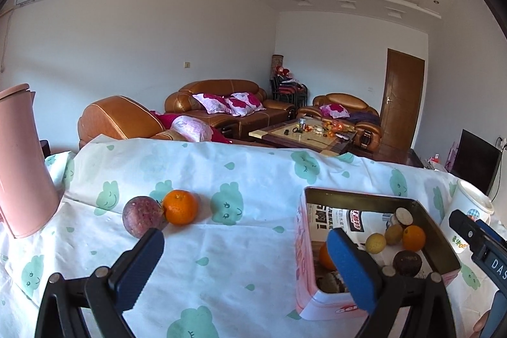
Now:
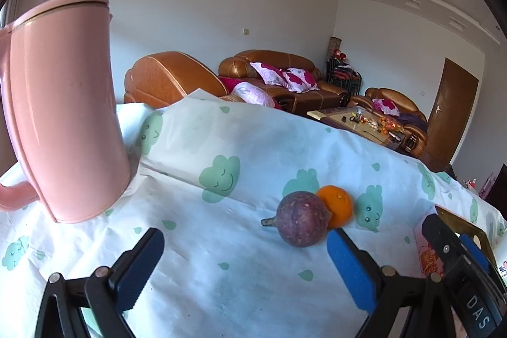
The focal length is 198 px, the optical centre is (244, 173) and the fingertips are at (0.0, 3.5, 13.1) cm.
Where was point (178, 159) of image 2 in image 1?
[84, 189]
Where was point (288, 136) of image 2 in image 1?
[151, 158]
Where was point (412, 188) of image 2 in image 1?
[280, 177]
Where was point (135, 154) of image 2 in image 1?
[62, 190]
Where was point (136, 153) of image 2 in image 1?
[63, 189]
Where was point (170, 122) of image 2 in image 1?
[78, 163]
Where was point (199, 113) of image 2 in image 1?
[95, 153]
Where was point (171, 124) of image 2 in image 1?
[79, 164]
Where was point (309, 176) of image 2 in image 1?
[165, 186]
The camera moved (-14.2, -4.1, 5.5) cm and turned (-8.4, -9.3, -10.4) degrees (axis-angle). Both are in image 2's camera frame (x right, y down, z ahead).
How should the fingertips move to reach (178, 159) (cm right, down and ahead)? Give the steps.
Match in image 1: (84, 189)
Lens distortion: too large to triangulate
Estimated depth ≈ 23.4 cm
Right of the camera ≈ -8.1 cm
Down from the camera ≈ -1.7 cm
From the fingertips = (right, down, depth) − fingertips = (-8.1, -1.7, 23.4) − (0.0, 3.5, 13.1) = (-8.1, -5.2, 10.3) cm
If I closed now, would that point be between the fingertips? no
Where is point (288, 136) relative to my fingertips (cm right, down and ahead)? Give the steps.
Match in image 1: (151, 158)
Lens distortion: too large to triangulate
Estimated depth ≈ 23.7 cm
Right of the camera ≈ 5.5 cm
Down from the camera ≈ -4.5 cm
From the fingertips = (right, down, depth) − fingertips = (5.5, -4.5, 23.7) − (0.0, 3.5, 13.1) = (5.5, -8.0, 10.6) cm
If I closed now, would that point be between the fingertips? no
